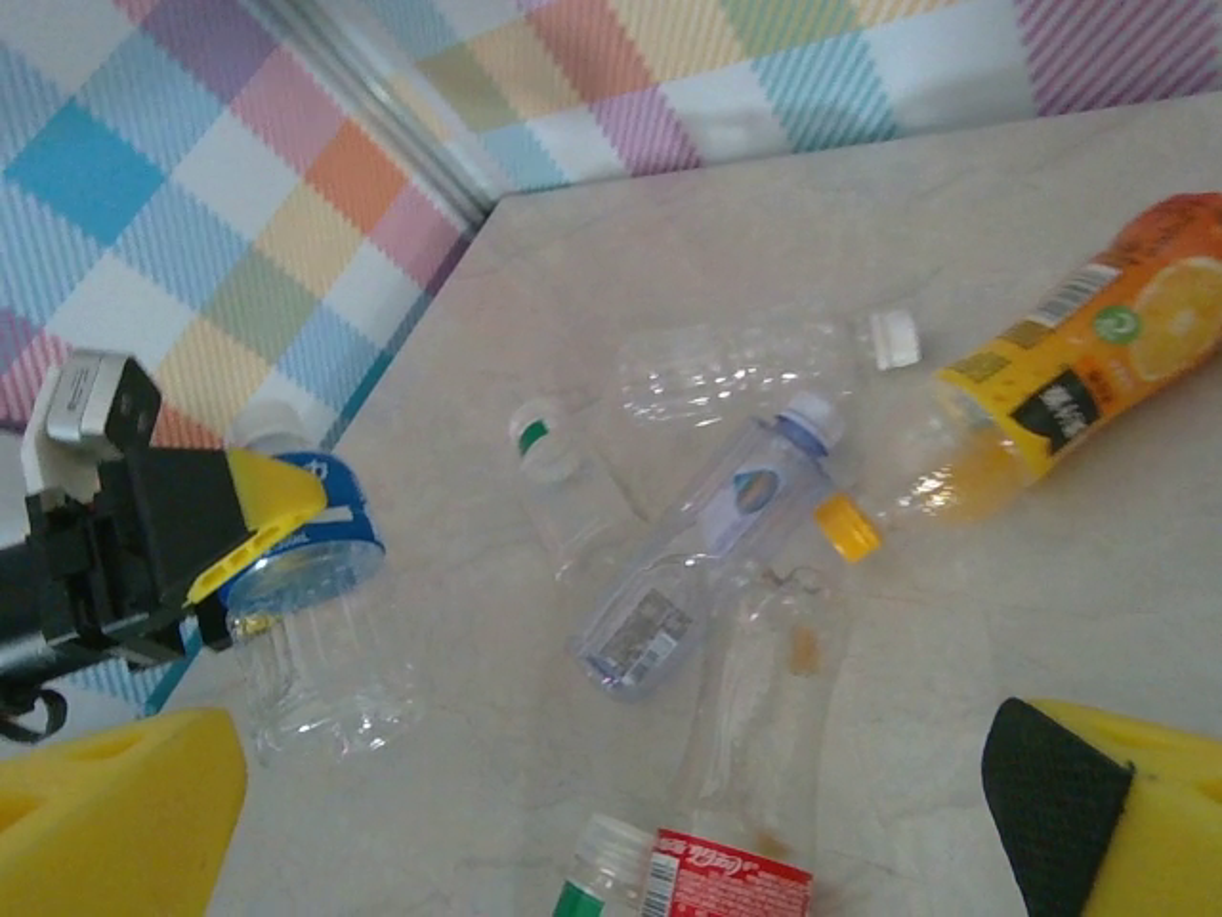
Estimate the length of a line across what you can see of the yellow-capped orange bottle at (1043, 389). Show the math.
Actual size: about 5.4 cm
Opposite edges: (1001, 335), (1083, 440)
Size in the image = sqrt((1083 - 1001)^2 + (440 - 335)^2) = 133 px
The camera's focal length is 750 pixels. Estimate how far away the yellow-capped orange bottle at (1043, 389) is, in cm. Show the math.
Distance = focal length * actual size / size in the image = 750 * 5.4 / 133 = 30.5 cm
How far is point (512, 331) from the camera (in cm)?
67.4
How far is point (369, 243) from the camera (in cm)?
81.9
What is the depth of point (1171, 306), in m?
0.287
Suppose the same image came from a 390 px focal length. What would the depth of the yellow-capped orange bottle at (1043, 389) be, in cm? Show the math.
Distance = focal length * actual size / size in the image = 390 * 5.4 / 133 = 15.8 cm
